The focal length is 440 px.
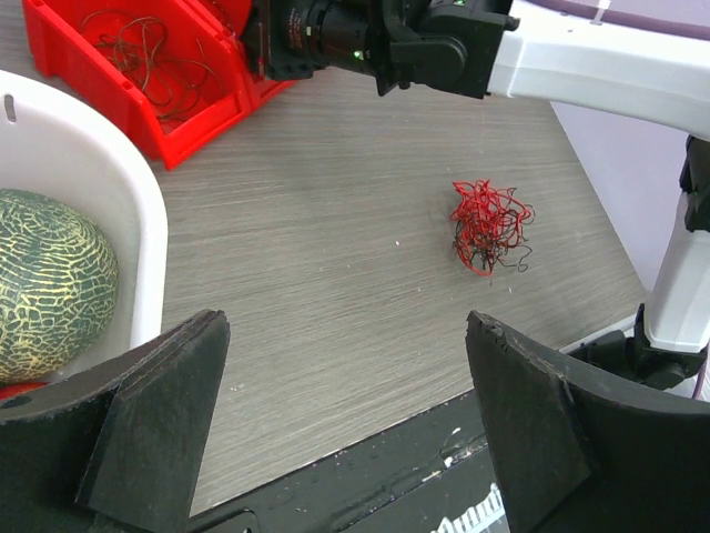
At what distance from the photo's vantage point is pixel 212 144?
0.453 metres

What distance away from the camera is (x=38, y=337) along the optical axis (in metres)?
0.237

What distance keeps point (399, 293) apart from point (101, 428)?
1.435ft

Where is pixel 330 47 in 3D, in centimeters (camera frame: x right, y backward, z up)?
(-2.1, -35.1, 17.9)

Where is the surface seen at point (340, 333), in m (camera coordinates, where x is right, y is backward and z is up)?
(-0.016, -0.445, -0.066)

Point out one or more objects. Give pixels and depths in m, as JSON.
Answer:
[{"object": "green melon", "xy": [44, 278], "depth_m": 0.236}]

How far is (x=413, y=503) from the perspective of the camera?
0.411 m

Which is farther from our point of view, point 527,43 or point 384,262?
point 384,262

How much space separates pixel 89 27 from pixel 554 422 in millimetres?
531

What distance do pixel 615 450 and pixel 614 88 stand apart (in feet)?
1.028

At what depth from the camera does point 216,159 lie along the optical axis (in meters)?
0.450

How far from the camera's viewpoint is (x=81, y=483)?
69 mm

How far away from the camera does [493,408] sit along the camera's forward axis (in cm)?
12.2

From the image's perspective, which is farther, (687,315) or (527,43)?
(687,315)

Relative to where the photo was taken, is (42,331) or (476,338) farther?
(42,331)

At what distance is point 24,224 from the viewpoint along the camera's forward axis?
9.50 inches

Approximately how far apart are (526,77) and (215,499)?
0.395 m

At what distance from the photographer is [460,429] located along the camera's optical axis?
47.2 centimetres
